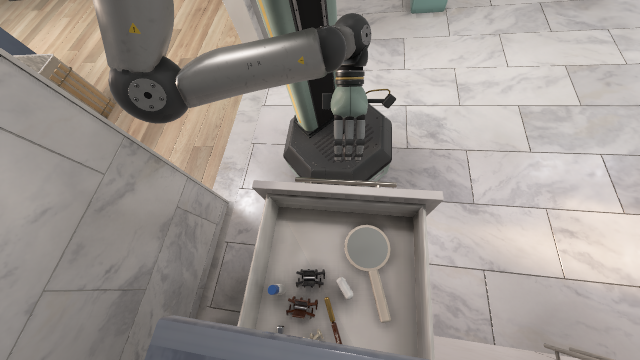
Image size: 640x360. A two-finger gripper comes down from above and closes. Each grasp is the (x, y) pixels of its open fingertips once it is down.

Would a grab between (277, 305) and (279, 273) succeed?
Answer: Yes

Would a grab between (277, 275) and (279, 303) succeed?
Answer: Yes

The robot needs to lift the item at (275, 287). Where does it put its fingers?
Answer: [[277, 299], [278, 279]]

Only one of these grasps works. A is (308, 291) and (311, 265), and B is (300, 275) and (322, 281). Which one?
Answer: A

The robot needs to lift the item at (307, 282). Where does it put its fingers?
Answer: [[310, 265], [311, 291]]

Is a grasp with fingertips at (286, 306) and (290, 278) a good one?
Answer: No

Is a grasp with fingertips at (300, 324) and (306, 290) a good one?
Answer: Yes

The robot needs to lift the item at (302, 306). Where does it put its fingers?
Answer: [[300, 322], [304, 292]]

